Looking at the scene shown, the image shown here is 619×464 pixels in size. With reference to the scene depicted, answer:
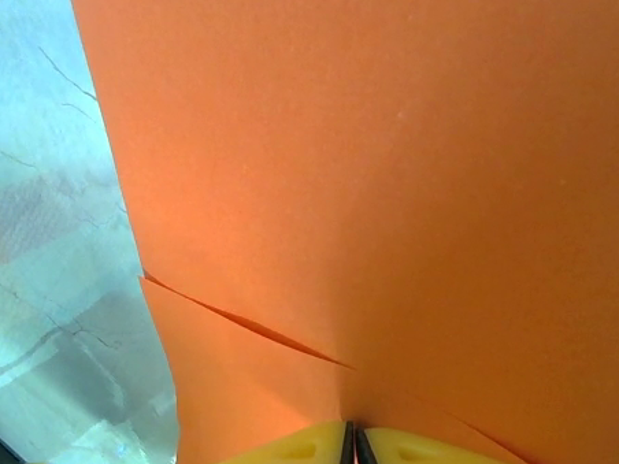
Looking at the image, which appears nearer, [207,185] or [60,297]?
[207,185]

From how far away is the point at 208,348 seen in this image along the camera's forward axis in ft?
0.36

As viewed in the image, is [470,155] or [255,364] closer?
[470,155]

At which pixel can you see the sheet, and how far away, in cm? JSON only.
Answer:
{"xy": [440, 148], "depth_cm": 5.8}

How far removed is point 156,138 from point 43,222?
0.216ft

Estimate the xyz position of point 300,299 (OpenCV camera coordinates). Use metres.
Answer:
(-0.001, 0.011, 0.084)

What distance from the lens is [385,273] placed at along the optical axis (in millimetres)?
71

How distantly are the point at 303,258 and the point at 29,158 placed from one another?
81 millimetres

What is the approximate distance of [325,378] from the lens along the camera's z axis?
0.09 m

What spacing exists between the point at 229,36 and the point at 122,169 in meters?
0.04

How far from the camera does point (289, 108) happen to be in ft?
0.23

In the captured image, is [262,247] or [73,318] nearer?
[262,247]

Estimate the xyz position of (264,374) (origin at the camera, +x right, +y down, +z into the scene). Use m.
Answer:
(-0.008, 0.027, 0.100)

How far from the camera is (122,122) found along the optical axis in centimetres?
9.4

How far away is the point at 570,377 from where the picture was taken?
0.195 ft

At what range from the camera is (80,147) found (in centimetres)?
11.0

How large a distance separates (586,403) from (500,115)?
0.114ft

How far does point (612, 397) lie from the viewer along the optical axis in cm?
5.7
